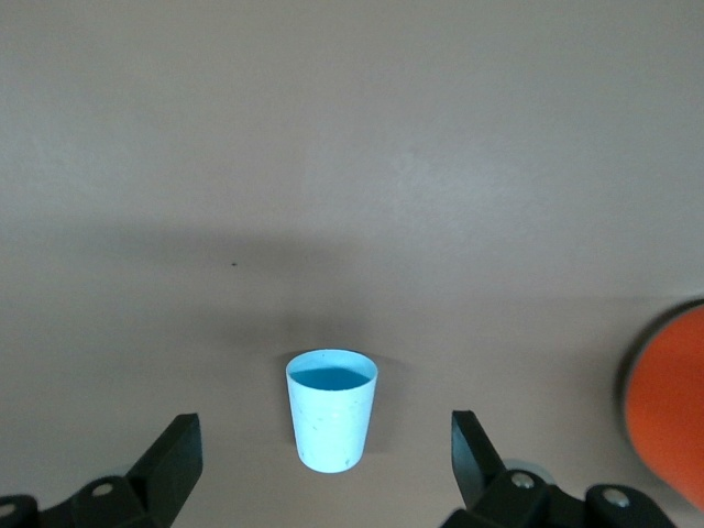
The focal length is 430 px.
<question>what is distance of the cup @ (330, 414) to the camera</question>
<answer>0.321 m</answer>
<question>Depth of the surface at (230, 367) from the viewer?</question>
<answer>0.382 m</answer>
<question>What's the camera's distance to the surface at (381, 506)?</question>
<answer>0.397 m</answer>
<question>how far away is the surface at (306, 254) from the camera in this shot</question>
<answer>0.370 m</answer>
<question>How far is the surface at (306, 254) away from the cup @ (330, 414)?</question>
<answer>0.133 m</answer>
<question>From the camera, how far is the surface at (682, 63)?</question>
<answer>0.350 m</answer>
